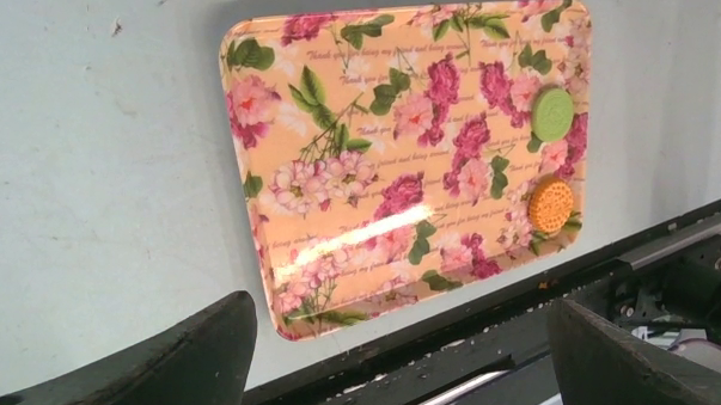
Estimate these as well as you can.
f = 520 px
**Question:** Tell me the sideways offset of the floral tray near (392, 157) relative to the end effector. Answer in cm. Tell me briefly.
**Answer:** Maybe 0.6 centimeters to the left.

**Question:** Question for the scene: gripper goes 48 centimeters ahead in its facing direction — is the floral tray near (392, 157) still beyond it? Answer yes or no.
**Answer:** no

